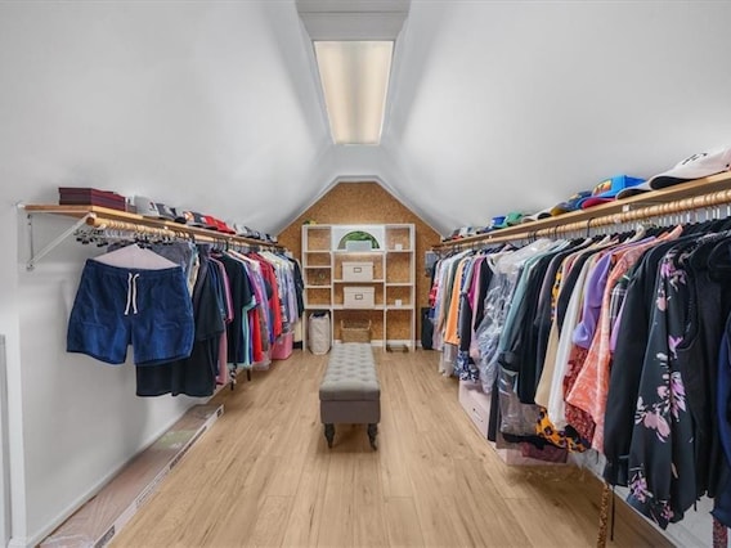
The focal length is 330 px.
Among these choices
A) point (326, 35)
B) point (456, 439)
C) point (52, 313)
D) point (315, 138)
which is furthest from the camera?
point (315, 138)

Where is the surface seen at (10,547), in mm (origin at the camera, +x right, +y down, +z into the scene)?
(-1540, 1186, 1382)

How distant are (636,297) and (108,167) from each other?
7.45ft

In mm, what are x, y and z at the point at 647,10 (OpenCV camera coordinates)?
(843, -787, 988)

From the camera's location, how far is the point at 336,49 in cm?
198

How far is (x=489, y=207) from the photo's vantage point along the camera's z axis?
9.78ft

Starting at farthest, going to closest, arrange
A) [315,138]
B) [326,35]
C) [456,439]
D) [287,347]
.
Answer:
[287,347] > [315,138] > [456,439] > [326,35]

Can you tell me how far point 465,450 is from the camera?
2.22 m

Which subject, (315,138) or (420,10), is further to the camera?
(315,138)

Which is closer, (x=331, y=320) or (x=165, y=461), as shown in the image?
(x=165, y=461)

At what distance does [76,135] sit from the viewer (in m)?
1.36

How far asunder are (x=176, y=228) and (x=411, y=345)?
12.8ft

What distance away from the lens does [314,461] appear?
2.09m

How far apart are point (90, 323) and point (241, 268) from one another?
950mm

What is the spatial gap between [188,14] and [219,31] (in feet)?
0.55

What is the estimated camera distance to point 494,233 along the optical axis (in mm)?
2733

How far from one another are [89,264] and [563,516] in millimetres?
2665

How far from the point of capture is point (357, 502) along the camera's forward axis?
173 cm

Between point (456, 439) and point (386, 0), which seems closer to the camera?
point (386, 0)

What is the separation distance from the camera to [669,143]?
1297 millimetres

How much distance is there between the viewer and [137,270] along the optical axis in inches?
64.0

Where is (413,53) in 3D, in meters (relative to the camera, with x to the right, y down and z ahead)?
(0.28, -1.27, 1.88)

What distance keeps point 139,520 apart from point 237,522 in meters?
0.50
